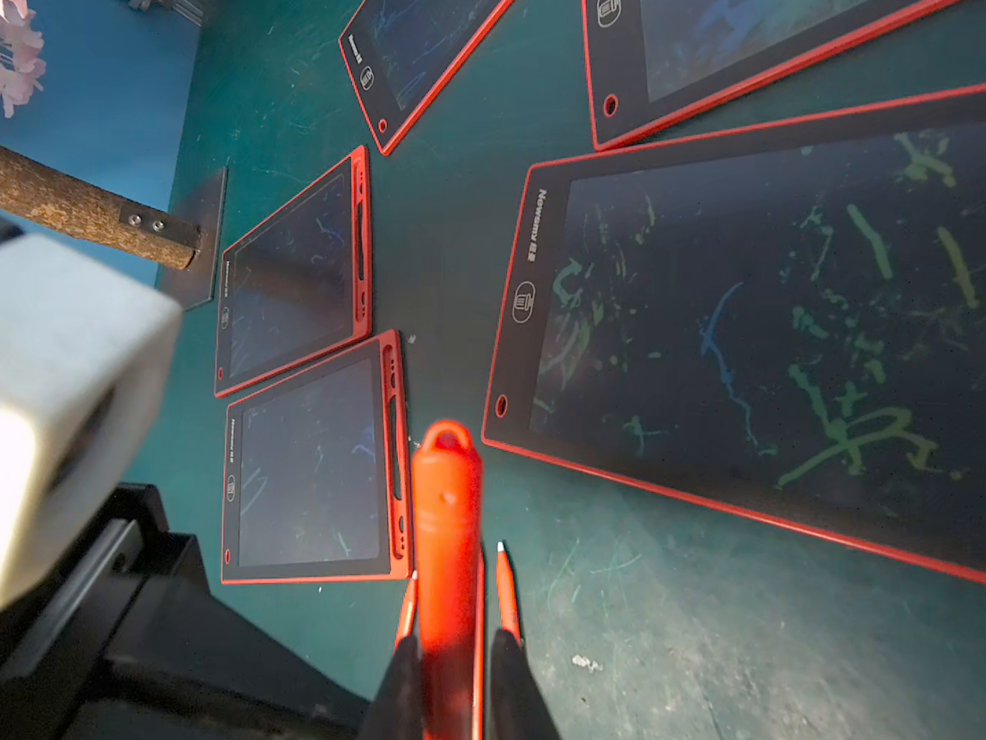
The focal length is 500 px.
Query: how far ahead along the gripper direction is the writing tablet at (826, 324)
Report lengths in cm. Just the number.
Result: 11.0
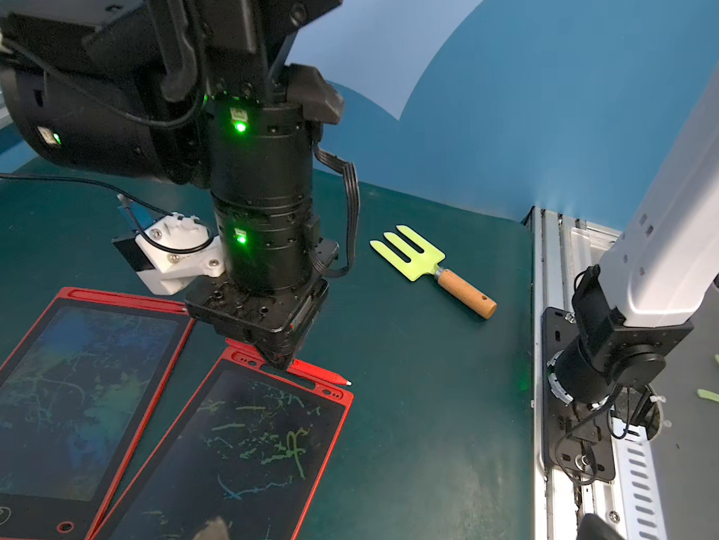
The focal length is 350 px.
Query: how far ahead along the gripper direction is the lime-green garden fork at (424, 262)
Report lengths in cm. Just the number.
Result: 38.3
